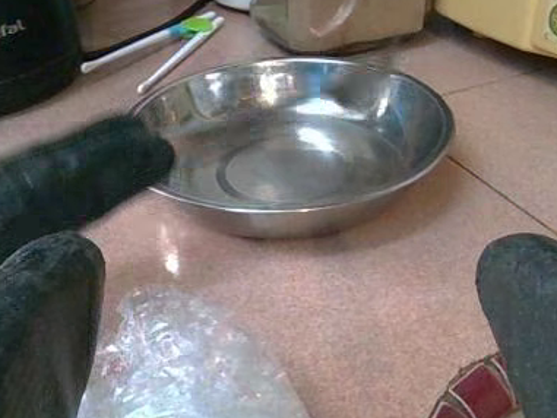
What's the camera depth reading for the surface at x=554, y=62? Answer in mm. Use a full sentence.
The surface at x=554, y=62 has a depth from the camera of 406 mm.
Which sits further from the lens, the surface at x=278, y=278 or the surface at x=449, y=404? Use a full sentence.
Looking at the surface at x=449, y=404 and the surface at x=278, y=278, the one further back is the surface at x=278, y=278.
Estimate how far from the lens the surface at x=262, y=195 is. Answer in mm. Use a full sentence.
The distance between the lens and the surface at x=262, y=195 is 297 mm.
